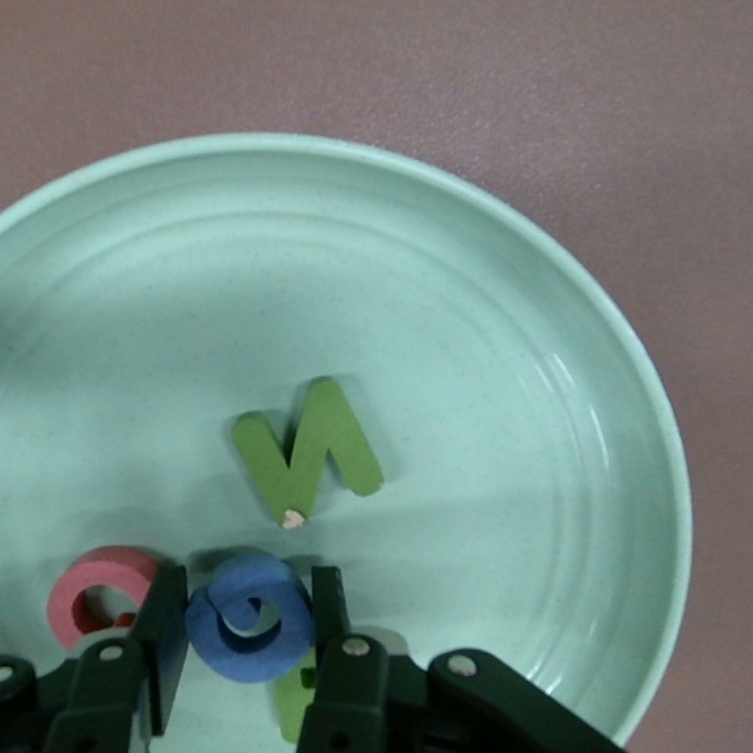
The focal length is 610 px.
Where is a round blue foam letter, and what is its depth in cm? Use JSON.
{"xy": [247, 615], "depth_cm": 14.9}
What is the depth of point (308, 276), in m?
0.147
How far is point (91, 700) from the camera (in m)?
0.099
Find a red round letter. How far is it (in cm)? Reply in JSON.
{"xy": [105, 593], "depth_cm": 16.3}
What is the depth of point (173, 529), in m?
0.161
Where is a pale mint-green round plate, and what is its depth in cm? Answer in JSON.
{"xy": [96, 347], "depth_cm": 15.0}
